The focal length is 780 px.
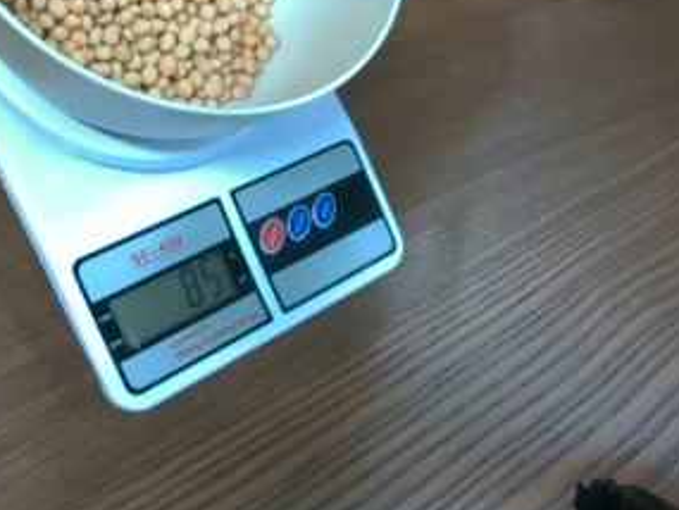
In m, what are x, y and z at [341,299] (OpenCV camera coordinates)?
(0.000, 0.020, 0.351)

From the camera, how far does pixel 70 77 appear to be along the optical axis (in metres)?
0.211

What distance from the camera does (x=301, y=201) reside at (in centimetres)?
33.0

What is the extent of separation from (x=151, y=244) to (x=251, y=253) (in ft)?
0.142

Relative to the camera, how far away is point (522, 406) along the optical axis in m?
0.387

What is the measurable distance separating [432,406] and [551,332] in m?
0.085

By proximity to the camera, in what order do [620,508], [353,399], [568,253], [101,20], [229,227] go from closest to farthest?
1. [620,508]
2. [101,20]
3. [229,227]
4. [353,399]
5. [568,253]

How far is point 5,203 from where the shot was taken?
287 millimetres

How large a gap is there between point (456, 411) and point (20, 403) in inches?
7.69

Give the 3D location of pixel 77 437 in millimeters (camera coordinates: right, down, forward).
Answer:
(-98, 68, 280)

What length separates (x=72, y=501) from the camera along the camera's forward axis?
10.80 inches

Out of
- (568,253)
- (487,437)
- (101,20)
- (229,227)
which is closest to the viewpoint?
(101,20)

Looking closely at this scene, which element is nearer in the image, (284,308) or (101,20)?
(101,20)

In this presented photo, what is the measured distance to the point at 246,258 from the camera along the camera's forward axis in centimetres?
31.3

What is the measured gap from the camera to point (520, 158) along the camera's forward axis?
426mm

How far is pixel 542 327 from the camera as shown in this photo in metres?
0.405

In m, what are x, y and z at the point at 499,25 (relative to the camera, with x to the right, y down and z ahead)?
(0.088, -0.129, 0.445)

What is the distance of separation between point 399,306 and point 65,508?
0.171m

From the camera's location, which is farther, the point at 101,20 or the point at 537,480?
the point at 537,480

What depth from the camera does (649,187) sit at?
0.472 m

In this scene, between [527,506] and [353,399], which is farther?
[527,506]

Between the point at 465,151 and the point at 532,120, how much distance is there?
0.054 meters

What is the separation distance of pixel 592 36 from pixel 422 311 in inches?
8.69
